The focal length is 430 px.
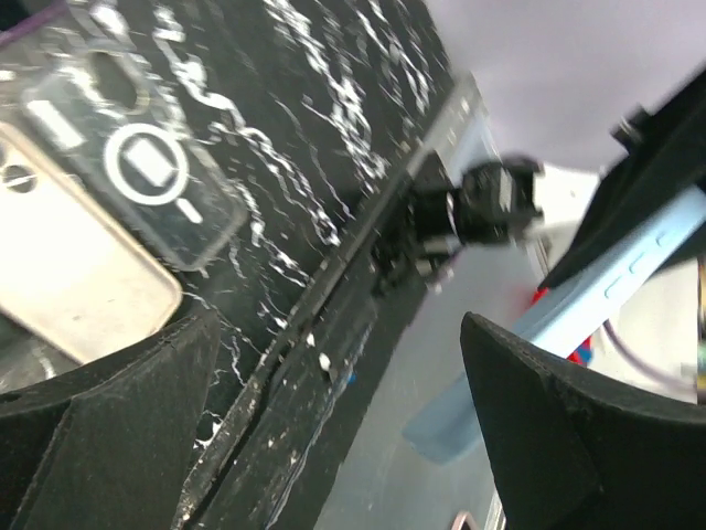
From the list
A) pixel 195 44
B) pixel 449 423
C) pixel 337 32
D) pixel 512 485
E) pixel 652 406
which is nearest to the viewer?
pixel 652 406

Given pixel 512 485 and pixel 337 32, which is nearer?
pixel 512 485

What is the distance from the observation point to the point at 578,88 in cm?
62.2

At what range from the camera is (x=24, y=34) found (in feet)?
0.81

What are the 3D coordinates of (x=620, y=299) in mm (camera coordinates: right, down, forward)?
(95, 11, 148)

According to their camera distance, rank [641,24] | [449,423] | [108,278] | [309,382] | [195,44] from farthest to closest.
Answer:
[641,24]
[309,382]
[195,44]
[108,278]
[449,423]

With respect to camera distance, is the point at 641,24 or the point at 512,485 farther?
the point at 641,24

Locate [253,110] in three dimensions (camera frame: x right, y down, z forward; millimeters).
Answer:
(-78, -134, 367)

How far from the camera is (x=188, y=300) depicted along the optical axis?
12.51 inches

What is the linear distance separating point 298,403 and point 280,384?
0.03 meters

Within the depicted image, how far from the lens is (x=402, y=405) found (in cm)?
51.6

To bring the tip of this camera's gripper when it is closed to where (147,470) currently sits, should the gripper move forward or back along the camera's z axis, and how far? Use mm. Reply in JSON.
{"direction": "back", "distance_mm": 53}

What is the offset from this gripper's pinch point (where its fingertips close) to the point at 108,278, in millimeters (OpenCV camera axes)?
(-149, -12, 124)

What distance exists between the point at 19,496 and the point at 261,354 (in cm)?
30.9

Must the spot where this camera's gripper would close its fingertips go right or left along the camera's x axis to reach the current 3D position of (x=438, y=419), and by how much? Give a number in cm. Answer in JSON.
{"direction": "right", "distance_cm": 3.6}

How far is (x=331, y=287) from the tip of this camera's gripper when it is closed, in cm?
28.7

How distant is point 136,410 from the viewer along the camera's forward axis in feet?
0.30

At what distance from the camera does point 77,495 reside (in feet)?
0.23

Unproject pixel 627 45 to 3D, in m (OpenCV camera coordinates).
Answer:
(0.365, -0.288, 0.552)

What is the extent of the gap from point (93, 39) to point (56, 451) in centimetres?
29.6

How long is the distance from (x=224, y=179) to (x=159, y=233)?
0.07m

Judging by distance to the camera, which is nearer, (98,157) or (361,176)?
(98,157)

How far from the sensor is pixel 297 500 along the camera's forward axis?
0.39m

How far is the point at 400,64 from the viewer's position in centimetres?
54.0

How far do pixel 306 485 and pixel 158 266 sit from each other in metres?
0.24

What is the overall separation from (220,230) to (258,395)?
0.468 ft

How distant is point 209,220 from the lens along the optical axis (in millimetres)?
332
